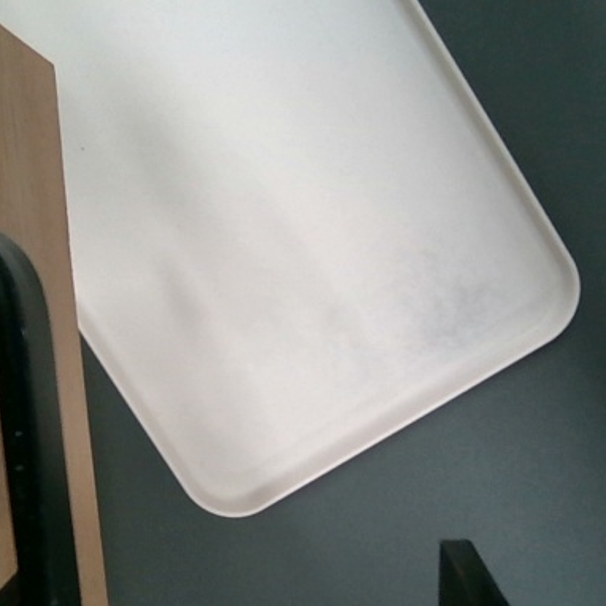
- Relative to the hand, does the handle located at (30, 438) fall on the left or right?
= left
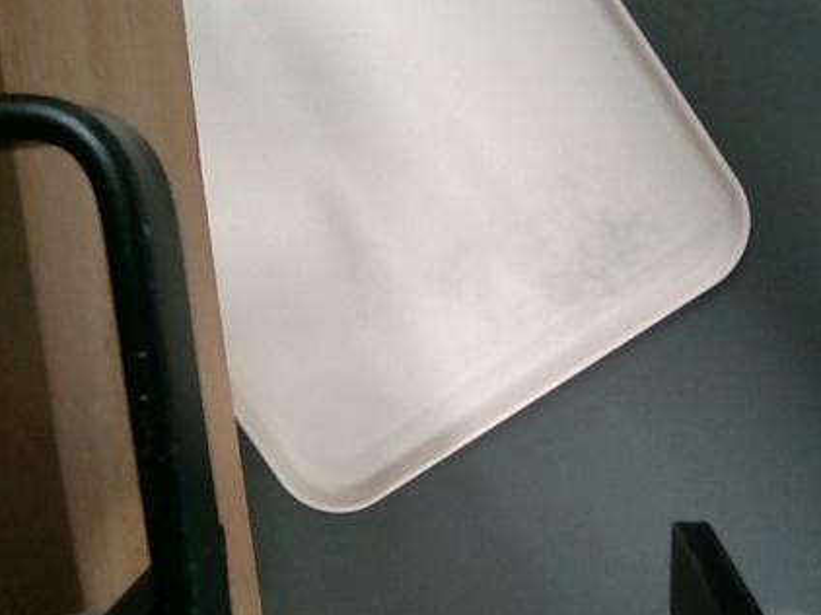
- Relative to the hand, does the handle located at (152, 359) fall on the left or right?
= left
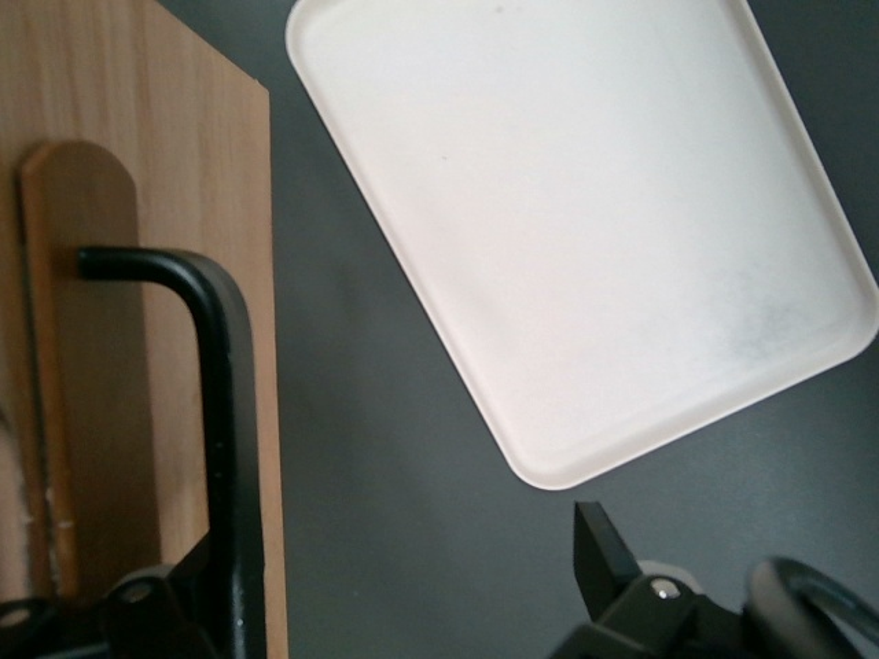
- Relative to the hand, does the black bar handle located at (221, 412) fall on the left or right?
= left
